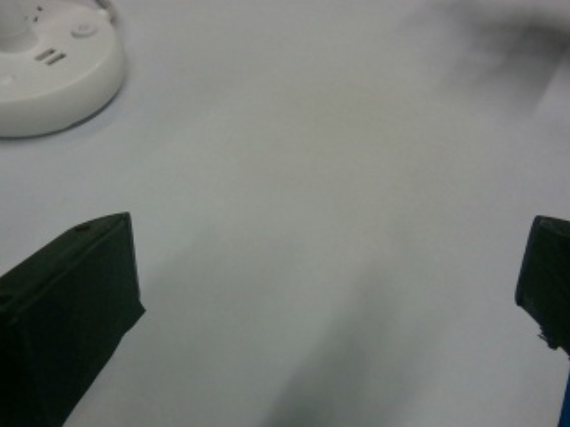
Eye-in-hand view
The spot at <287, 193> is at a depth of 8.9 in.
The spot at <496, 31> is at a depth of 13.8 in.
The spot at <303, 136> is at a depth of 10.0 in.
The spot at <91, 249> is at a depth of 2.9 in.
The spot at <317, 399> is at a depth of 6.4 in.
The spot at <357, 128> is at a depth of 10.3 in.
